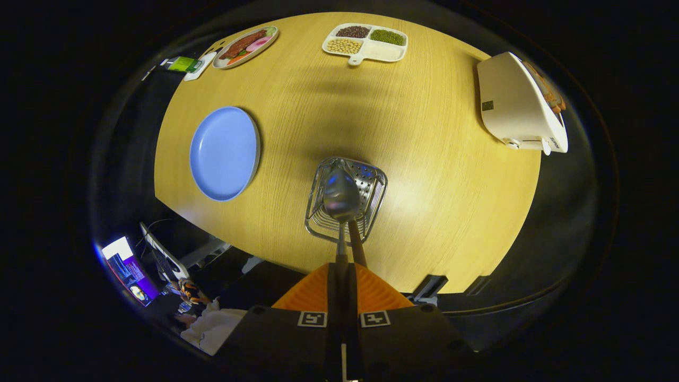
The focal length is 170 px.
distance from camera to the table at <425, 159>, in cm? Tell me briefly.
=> The table at <425, 159> has a depth from the camera of 25.5 cm.
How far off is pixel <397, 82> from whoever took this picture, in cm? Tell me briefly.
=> The range from the camera to pixel <397, 82> is 22.5 cm.
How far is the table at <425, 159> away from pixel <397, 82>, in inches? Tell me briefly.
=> The Euclidean distance from the table at <425, 159> to pixel <397, 82> measures 6.5 in.
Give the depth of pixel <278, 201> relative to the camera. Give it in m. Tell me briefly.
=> From where the picture was taken, pixel <278, 201> is about 0.302 m away.
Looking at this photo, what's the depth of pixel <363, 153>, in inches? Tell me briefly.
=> Pixel <363, 153> has a depth from the camera of 10.4 in.
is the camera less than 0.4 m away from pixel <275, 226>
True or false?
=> True
